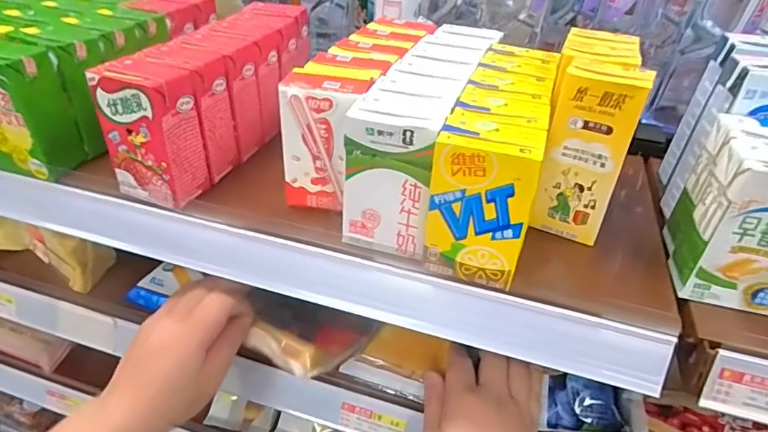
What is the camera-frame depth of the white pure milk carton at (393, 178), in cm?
35.1
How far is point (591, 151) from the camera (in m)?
0.352
